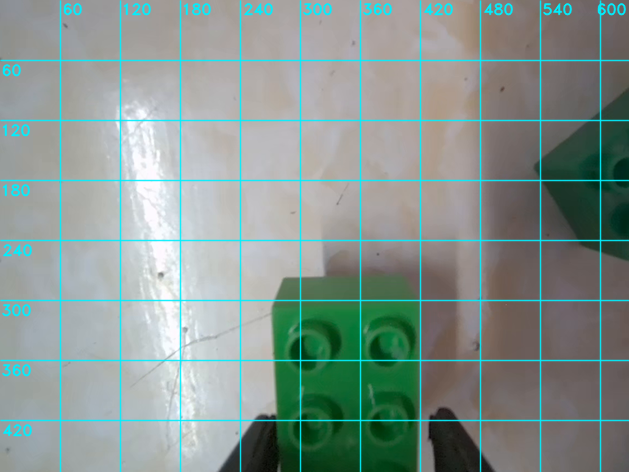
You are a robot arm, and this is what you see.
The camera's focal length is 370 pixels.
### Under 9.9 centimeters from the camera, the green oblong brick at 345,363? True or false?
true

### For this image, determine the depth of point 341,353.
Around 7.8 centimeters.

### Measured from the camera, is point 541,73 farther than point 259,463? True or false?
true

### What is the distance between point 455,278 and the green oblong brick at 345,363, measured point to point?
It's about 5.4 centimeters.

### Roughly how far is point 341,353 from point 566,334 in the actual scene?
Looks like 8.7 centimeters.

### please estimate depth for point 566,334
Roughly 11.5 centimeters from the viewpoint.

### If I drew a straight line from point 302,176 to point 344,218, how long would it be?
It comes to 1.7 centimeters.

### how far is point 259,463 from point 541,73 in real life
Estimated: 12.2 centimeters.

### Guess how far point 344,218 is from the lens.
Approximately 11.3 centimeters.

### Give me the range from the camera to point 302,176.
Looks like 11.1 centimeters.

